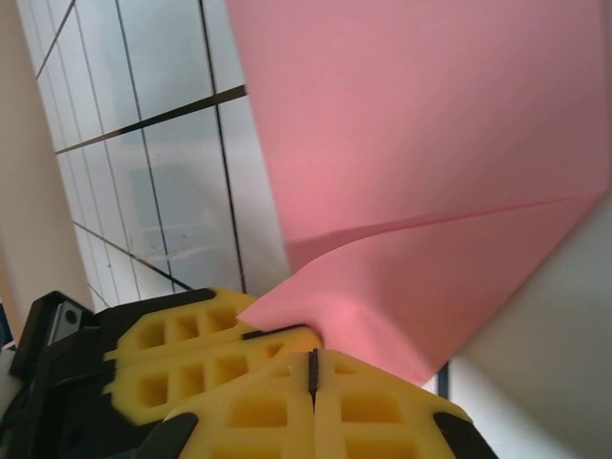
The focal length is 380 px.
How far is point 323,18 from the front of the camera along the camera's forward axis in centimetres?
10.0

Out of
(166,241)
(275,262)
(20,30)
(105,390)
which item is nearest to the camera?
(105,390)

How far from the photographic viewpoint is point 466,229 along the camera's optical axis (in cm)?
8.2

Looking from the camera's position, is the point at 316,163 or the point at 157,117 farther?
the point at 157,117

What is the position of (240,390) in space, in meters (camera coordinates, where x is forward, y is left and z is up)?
(0.072, 0.012, -0.030)

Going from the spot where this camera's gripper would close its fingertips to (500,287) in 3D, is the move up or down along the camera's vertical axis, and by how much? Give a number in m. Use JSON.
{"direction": "up", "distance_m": 0.023}

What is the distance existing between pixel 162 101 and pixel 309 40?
0.119 m

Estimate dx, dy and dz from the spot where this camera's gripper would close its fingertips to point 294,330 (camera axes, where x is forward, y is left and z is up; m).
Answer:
(0.029, 0.006, 0.003)

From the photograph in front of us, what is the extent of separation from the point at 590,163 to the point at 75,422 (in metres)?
0.142

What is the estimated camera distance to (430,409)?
2.50 inches

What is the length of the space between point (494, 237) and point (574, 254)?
1.4cm

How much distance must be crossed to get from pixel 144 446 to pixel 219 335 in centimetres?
6.7

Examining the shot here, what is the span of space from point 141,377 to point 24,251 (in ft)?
1.898

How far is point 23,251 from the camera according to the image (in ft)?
1.829

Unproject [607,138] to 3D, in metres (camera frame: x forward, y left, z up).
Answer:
(0.060, -0.049, 0.015)

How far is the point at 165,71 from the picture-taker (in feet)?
0.603

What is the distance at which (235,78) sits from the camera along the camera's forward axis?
0.138 metres

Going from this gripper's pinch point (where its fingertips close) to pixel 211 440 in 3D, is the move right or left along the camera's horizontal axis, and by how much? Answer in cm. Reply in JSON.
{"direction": "left", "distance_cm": 1.6}

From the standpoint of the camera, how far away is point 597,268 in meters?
0.066

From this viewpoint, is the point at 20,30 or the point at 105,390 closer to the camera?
the point at 105,390

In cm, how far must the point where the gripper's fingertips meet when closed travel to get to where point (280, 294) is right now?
3.0

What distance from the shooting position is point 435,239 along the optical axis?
8.9 centimetres

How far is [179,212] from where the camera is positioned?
0.214 metres

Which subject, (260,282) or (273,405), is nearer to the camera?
(273,405)

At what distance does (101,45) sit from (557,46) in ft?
0.919

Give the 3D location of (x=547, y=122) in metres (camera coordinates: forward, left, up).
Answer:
(0.066, -0.043, 0.020)

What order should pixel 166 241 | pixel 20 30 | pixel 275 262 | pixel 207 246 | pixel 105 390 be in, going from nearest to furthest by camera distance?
pixel 105 390
pixel 275 262
pixel 207 246
pixel 166 241
pixel 20 30
